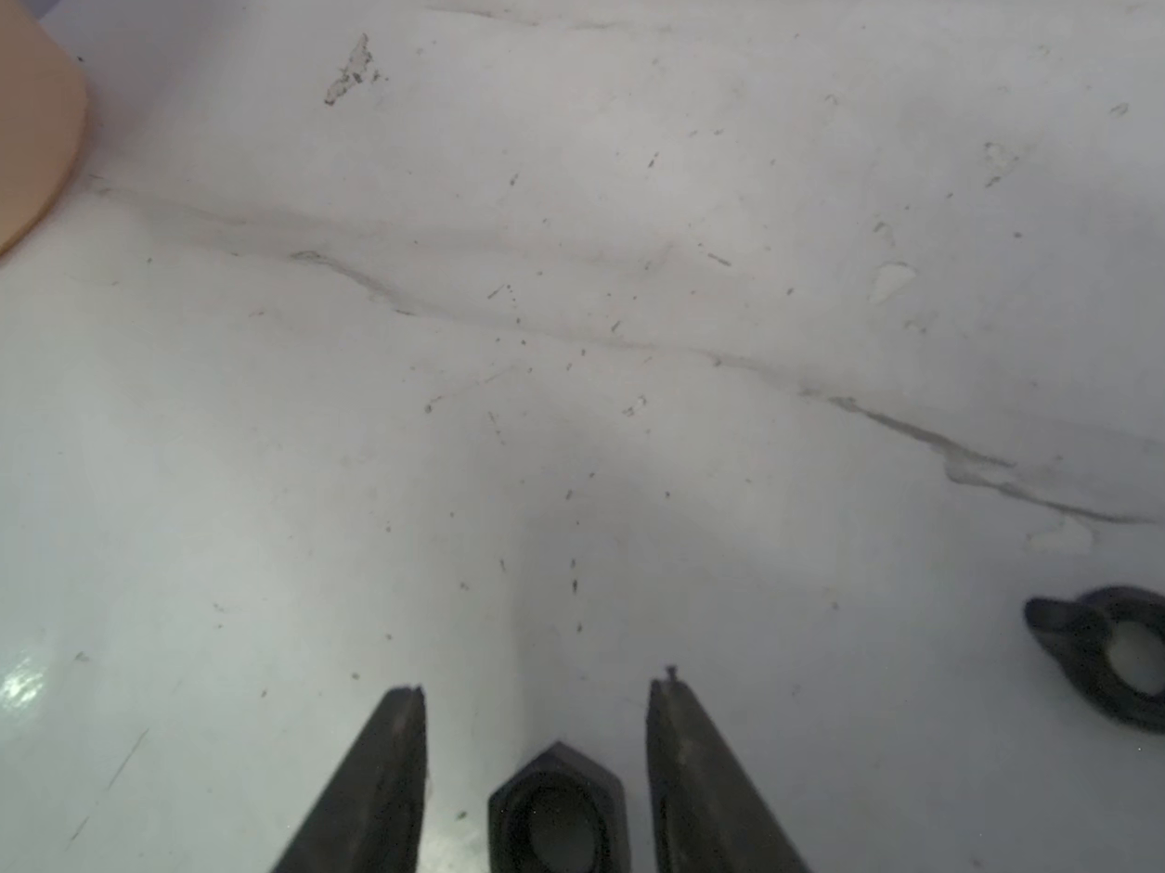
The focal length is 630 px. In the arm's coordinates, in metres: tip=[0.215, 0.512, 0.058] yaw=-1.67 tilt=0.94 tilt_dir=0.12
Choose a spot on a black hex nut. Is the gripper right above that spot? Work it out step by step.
Black hex nut: at (558, 822)
Going straight down, the gripper lands at: (576, 703)
Error right in the image ~ -0.004 m
Error up in the image ~ -0.020 m
Image right, in the arm's axes = (cos(yaw), sin(yaw)) = (cos(-1.67), sin(-1.67)) = (-0.099, -0.995)
Image up, in the arm's axes = (-sin(yaw), cos(yaw)) = (0.995, -0.099)
Move = error right * image right + error up * image up = -0.004 * (-0.099, -0.995) + (-0.020) * (0.995, -0.099) = (-0.020, 0.006) m
New position = tip + move = (0.215, 0.512) + (-0.020, 0.006) = (0.195, 0.518) m
Length of the move = sqrt((-0.020)**2 + 0.006**2) = 0.021 m
Lined up (within 0.02 m)? 0.021 >= 0.02, so no
